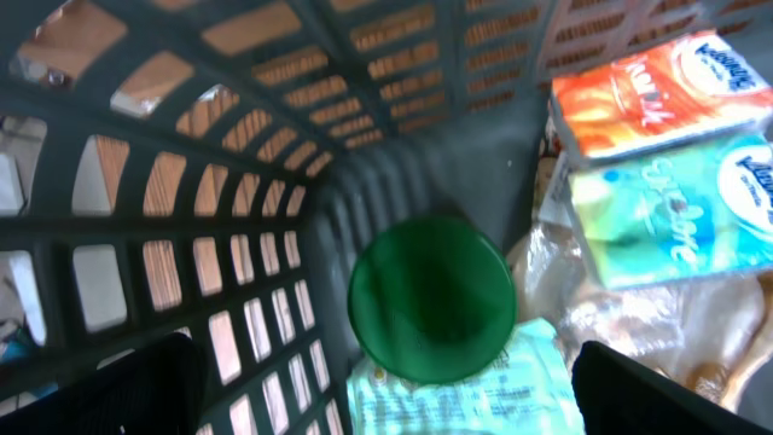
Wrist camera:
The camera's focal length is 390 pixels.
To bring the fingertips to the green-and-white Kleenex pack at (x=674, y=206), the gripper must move 115mm to the right, 8mm up and 71mm forward.
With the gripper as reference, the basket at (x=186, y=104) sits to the left.
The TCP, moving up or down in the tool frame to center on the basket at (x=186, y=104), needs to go 50mm up.
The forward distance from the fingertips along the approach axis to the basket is 56mm.
